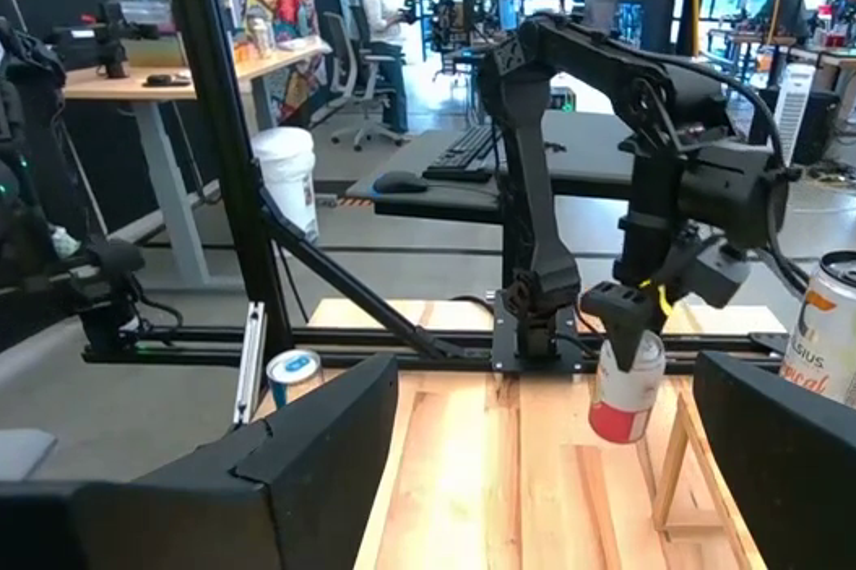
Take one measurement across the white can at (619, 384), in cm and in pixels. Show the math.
Actual size ~ 6.2 cm
Opposite edges: (596, 380), (657, 392)
Size in the image = sqrt((657 - 596)**2 + (392 - 380)**2) = 62 px
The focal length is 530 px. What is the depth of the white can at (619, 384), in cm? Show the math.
Distance = focal length * actual size / size in the image = 530 * 6.2 / 62 = 53.0 cm
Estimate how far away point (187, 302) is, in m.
2.442
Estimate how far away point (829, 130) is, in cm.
422.3
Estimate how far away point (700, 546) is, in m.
0.514
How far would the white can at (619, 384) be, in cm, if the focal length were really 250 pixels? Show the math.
Distance = focal length * actual size / size in the image = 250 * 6.2 / 62 = 25.0 cm
